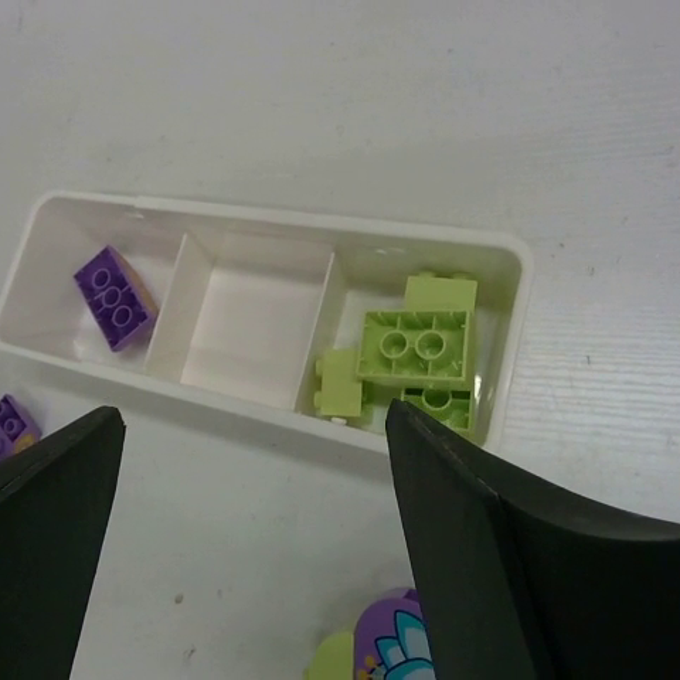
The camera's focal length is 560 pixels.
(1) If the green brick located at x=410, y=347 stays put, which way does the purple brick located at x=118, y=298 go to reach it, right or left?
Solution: right
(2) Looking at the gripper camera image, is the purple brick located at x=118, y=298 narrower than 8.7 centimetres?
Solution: yes
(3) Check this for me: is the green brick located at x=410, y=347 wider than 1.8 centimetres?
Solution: yes
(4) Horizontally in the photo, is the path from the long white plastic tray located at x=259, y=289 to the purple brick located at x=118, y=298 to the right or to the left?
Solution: left
